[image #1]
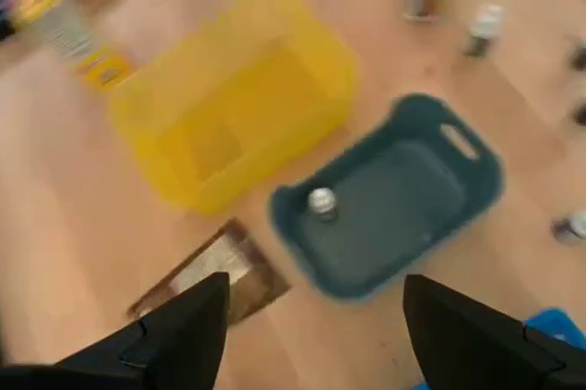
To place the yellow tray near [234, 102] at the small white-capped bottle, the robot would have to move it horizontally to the right in the image.
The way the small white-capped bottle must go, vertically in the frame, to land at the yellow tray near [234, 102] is up.
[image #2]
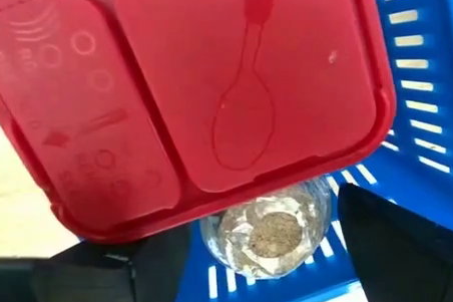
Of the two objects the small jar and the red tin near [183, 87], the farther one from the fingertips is the red tin.
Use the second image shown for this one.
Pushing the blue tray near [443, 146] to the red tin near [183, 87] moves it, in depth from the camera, closer
